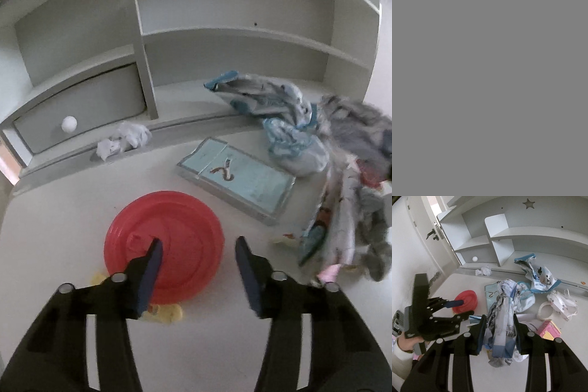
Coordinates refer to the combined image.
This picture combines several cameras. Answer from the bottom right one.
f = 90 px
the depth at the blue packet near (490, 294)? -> Depth: 25.9 cm.
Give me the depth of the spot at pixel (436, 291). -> Roughly 41.3 cm from the viewpoint.
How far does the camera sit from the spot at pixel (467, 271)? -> Maybe 41.9 cm.
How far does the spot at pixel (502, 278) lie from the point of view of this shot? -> The spot at pixel (502, 278) sits about 30.2 cm away.
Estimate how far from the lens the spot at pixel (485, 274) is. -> Roughly 33.7 cm.
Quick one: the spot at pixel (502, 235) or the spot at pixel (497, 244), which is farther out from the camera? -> The more distant is the spot at pixel (497, 244).
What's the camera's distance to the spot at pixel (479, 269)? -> Close to 39.2 cm.
